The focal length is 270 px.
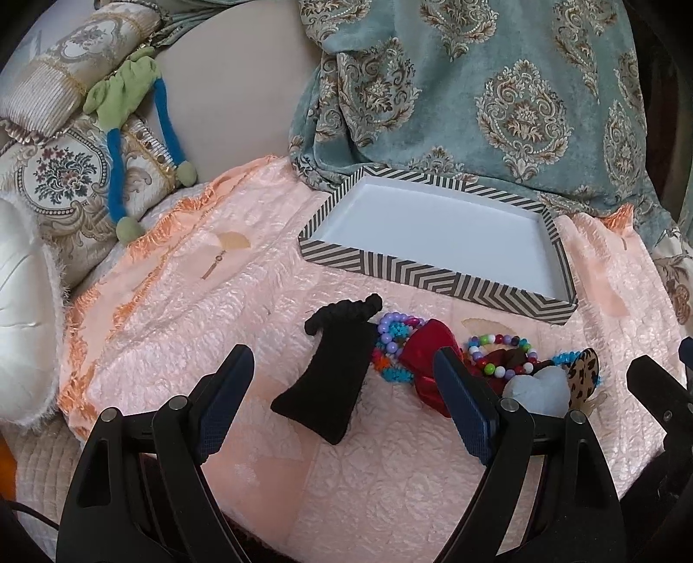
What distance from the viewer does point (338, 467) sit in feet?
0.526

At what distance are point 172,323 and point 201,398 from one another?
194 mm

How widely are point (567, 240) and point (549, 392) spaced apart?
0.345 meters

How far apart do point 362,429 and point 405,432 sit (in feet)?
0.107

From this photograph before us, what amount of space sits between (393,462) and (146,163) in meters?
0.787

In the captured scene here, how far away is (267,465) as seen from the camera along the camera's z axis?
0.532ft

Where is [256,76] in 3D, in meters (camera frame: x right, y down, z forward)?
(-0.202, -0.480, 0.459)

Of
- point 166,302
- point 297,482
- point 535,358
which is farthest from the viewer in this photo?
point 166,302

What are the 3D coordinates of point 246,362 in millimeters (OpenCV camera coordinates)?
(-39, 32, 100)

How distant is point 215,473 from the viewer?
0.155 metres

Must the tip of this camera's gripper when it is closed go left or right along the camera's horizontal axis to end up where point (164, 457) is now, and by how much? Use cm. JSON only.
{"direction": "left", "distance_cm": 4.4}

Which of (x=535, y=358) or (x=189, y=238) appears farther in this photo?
(x=189, y=238)

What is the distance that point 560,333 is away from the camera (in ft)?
0.716

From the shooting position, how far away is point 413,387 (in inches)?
7.92

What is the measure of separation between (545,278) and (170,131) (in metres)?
0.918

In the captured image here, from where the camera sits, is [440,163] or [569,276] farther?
[440,163]

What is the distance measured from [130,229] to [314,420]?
0.512 metres

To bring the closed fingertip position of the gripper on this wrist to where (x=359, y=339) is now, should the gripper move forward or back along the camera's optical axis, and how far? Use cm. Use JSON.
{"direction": "forward", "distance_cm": 7.8}

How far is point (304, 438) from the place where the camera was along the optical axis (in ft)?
0.580

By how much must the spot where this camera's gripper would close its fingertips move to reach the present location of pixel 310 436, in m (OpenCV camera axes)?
(-0.024, 0.081, 0.047)

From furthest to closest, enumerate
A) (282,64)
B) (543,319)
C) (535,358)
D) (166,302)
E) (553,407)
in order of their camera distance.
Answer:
(282,64)
(166,302)
(543,319)
(535,358)
(553,407)

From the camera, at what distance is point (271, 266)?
285mm

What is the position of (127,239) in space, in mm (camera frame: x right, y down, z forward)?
(-425, -87, 395)

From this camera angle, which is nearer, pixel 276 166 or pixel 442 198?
pixel 442 198

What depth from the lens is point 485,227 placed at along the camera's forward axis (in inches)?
13.91

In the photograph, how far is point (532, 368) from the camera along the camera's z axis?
16.8 centimetres

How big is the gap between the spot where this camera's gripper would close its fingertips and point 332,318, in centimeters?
9.3
